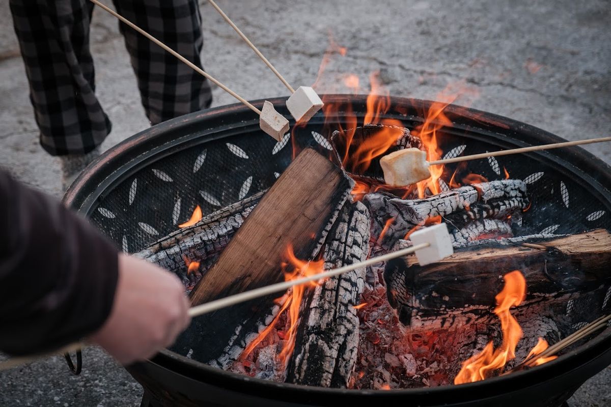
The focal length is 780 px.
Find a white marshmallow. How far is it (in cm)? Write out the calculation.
Pixel: (405, 167)
Edges: (382, 170), (427, 164)
Apparent span = sqrt((427 - 382)^2 + (170 - 164)^2) = 45 px
True span ≈ 5.4 cm
Depth = focal length * true span / apparent span = 780 * 5.4 / 45 = 93.6 cm
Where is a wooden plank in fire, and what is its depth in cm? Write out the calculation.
Pixel: (267, 250)
Edges: (188, 352), (331, 164)
Apparent span = sqrt((331 - 188)^2 + (352 - 164)^2) = 236 px
True span ≈ 29.1 cm
Depth = focal length * true span / apparent span = 780 * 29.1 / 236 = 96.2 cm
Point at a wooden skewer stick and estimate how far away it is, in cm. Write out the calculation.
Pixel: (297, 281)
Edges: (189, 312), (428, 244)
Apparent span = sqrt((428 - 189)^2 + (312 - 244)^2) = 248 px
True span ≈ 21.6 cm
Depth = focal length * true span / apparent span = 780 * 21.6 / 248 = 67.9 cm
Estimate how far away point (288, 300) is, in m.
0.962
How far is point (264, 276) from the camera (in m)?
0.939
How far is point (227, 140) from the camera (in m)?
1.128
